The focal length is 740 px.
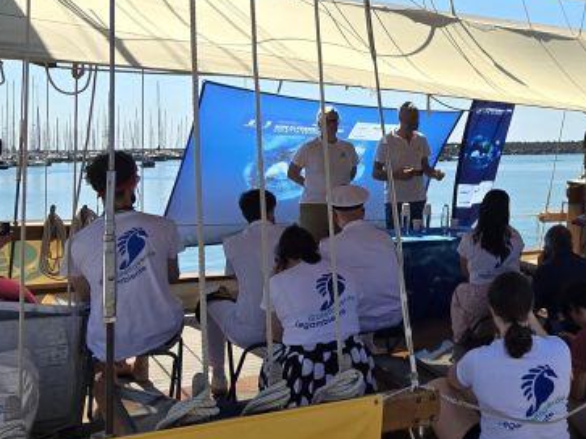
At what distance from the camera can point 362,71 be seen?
4190 millimetres

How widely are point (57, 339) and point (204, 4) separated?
2.17m

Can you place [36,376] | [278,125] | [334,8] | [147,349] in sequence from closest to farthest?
[36,376] < [147,349] < [334,8] < [278,125]

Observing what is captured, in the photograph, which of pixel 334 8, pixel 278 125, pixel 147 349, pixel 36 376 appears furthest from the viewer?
pixel 278 125

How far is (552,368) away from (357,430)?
73 centimetres

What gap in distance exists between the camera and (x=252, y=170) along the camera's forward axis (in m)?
7.44

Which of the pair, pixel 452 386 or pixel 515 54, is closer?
pixel 452 386

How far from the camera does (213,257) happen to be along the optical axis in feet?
35.2

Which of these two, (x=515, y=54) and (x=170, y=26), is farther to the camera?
(x=515, y=54)

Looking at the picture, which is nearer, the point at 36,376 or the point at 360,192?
the point at 36,376

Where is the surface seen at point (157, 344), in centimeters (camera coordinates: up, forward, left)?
(-55, 350, 58)

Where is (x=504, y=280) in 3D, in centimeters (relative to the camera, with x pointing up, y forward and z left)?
(-21, 249, -73)

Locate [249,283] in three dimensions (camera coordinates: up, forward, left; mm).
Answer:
(-304, 3696, 191)

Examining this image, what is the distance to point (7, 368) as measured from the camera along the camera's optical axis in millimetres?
2576

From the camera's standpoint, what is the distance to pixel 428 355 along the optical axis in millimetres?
4270

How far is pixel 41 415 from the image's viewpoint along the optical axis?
303cm

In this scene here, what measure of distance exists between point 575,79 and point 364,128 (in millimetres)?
3396

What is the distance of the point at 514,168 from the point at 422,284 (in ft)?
215

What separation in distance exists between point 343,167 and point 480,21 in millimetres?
1649

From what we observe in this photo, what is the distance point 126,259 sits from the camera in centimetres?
336

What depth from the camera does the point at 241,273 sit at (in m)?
3.70

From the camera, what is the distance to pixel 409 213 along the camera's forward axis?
6693 millimetres

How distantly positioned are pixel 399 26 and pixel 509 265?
2.00m
